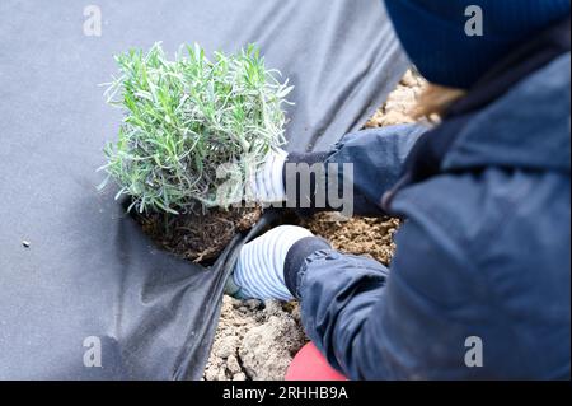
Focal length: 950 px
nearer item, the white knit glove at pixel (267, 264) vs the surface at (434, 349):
surface at (434, 349)
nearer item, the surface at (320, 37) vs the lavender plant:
lavender plant
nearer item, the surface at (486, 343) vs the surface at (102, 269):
surface at (486, 343)
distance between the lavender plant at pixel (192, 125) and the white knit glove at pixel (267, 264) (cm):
19.8
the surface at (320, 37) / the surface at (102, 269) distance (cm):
46.9
